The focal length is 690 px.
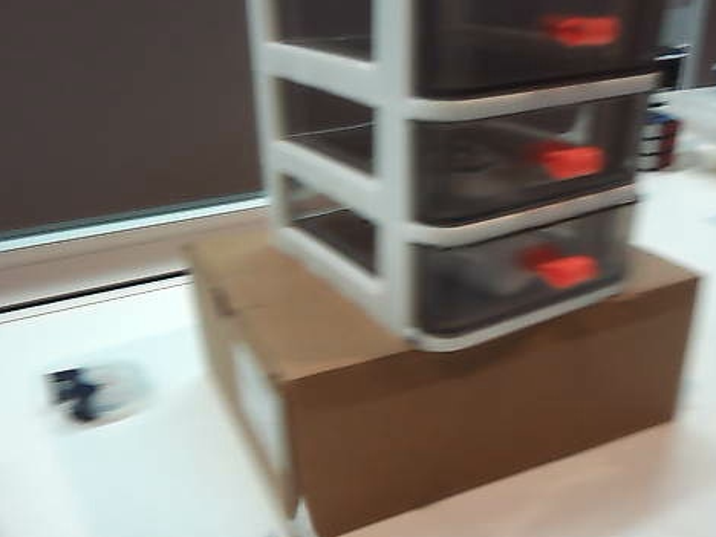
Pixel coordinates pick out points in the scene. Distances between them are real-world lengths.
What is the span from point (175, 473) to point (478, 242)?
0.201 meters

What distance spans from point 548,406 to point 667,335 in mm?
77

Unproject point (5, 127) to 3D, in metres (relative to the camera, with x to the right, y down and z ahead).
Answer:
(-0.307, -0.122, 0.611)

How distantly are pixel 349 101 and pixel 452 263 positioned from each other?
0.108 m

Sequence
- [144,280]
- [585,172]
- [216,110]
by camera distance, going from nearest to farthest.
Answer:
[585,172] < [144,280] < [216,110]

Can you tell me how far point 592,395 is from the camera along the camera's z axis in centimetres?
36.2

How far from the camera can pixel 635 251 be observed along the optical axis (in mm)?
388

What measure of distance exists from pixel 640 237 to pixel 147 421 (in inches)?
18.77

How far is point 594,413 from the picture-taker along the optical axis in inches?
14.45

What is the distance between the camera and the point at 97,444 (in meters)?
0.384

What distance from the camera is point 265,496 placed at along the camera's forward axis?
0.343 meters

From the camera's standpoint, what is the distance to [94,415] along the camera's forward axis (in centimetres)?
40.4

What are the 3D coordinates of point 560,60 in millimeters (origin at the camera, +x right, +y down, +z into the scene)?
(80, -82, 278)

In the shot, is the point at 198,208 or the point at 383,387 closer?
the point at 383,387

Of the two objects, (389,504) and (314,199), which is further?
(314,199)

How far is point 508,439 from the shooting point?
348 millimetres

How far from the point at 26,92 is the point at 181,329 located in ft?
0.896

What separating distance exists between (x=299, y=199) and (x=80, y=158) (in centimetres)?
35.2

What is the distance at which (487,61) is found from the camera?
261 mm

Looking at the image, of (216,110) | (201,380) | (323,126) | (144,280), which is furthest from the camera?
(216,110)

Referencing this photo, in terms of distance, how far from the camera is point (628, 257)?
33.2 cm

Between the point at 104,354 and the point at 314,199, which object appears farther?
the point at 104,354

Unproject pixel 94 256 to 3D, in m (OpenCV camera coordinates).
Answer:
(-0.239, -0.011, 0.631)
